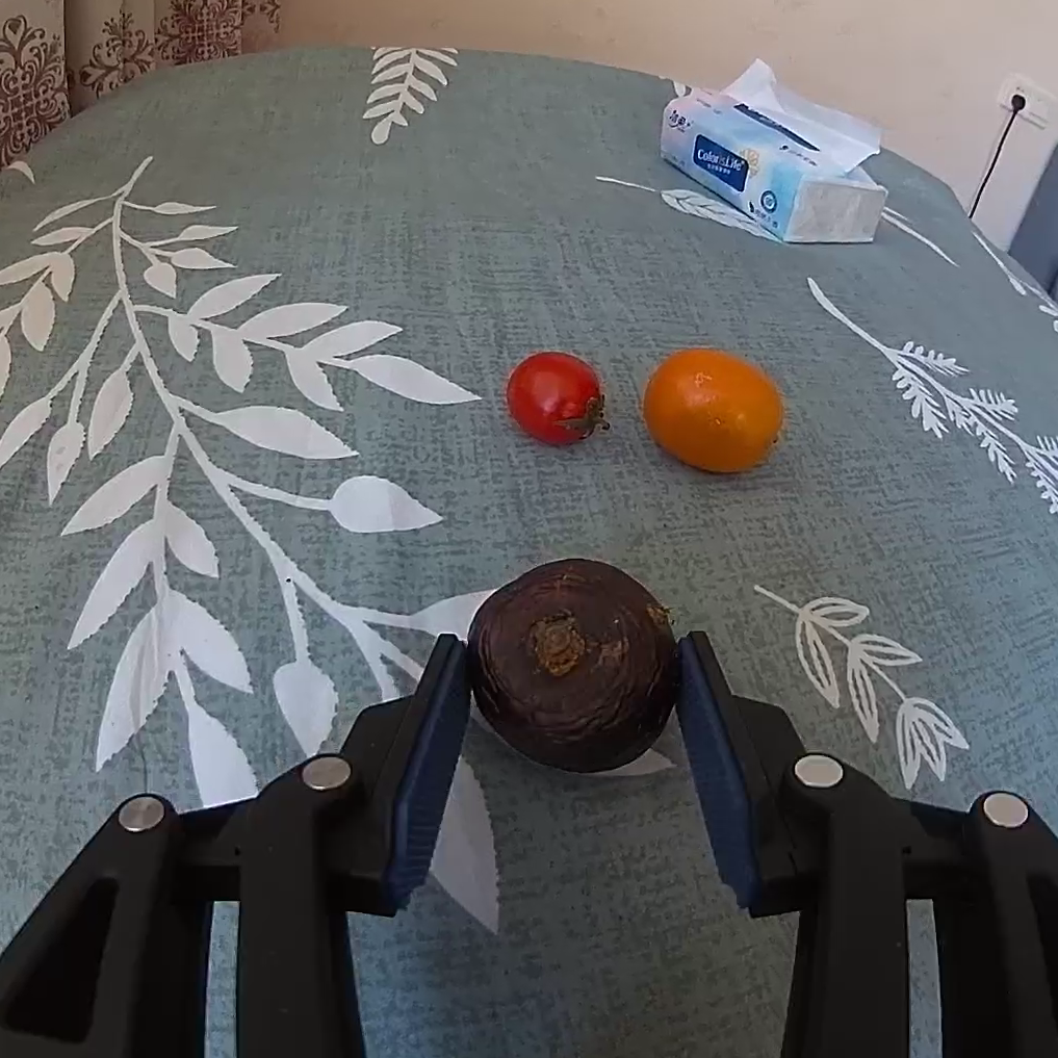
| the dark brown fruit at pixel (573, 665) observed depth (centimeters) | 11 |
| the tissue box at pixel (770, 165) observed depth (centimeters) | 31 |
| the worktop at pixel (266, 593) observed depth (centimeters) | 14 |
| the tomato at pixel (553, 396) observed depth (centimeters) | 18 |
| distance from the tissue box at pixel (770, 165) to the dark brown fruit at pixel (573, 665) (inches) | 12 |
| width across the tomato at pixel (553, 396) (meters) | 0.03 |
